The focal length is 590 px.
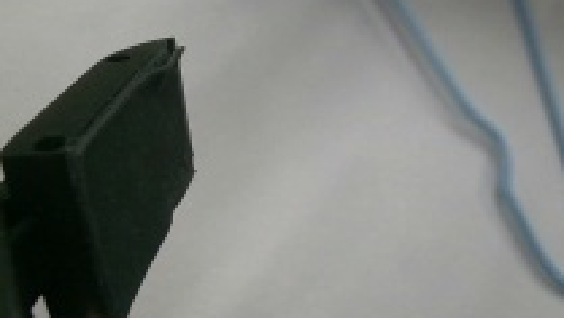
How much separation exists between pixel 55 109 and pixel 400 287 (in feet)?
0.50

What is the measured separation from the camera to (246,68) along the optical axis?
230 mm

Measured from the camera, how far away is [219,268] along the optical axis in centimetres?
19.9

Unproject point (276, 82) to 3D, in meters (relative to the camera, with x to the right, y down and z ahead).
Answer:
(-0.002, -0.030, 0.230)

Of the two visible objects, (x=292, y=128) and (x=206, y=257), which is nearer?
(x=206, y=257)

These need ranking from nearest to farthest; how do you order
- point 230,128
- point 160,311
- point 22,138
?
1. point 22,138
2. point 160,311
3. point 230,128

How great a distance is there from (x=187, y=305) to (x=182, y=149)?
0.322ft

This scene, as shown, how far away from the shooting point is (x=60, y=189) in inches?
3.00

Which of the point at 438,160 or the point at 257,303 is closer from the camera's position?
the point at 257,303

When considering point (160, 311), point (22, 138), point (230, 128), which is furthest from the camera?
point (230, 128)

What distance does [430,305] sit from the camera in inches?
8.13

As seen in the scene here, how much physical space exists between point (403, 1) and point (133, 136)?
0.20 m

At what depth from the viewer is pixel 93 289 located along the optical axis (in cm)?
8.2

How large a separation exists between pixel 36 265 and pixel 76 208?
0.43 inches

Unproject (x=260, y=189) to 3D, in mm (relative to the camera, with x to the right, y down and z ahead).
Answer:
(-7, 11, 211)

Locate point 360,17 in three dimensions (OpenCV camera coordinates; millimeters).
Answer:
(34, -62, 250)

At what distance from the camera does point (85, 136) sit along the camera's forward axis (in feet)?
0.25

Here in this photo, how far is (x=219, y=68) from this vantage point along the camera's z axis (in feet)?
0.75

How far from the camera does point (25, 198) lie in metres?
0.08

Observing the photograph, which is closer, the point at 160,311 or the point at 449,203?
the point at 160,311

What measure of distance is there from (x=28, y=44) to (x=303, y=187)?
0.11 meters

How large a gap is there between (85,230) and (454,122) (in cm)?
18.9

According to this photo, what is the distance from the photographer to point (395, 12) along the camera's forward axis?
0.26m
